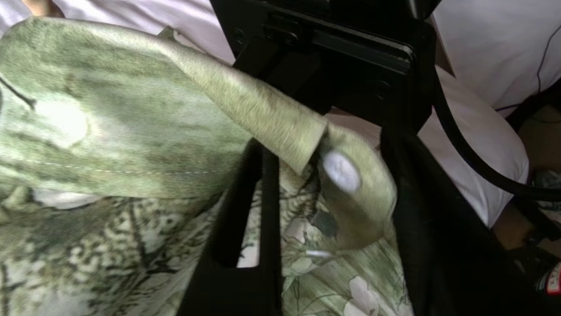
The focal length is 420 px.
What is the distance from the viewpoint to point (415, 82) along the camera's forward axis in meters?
0.164

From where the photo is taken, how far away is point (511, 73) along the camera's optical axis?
1.053 meters

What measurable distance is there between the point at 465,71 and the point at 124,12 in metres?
0.887

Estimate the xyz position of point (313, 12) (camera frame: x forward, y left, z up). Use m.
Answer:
(0.166, -0.013, 0.057)

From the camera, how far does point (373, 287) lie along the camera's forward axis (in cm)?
42.7

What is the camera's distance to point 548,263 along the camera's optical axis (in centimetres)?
47.6

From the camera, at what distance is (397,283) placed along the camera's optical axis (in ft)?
1.433

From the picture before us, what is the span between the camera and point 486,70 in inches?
41.99

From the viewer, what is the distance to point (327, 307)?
0.407 m

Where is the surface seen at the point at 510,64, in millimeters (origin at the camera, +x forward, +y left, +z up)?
(1039, -577, 236)

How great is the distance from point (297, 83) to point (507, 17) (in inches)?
39.94

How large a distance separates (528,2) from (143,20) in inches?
34.42

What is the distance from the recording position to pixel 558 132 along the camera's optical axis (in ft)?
4.836

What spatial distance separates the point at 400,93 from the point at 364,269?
0.998 feet

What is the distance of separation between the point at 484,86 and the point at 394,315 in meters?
0.871

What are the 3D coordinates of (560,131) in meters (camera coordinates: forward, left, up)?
(1.479, -1.006, 0.094)

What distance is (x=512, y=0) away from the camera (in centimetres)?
95.0
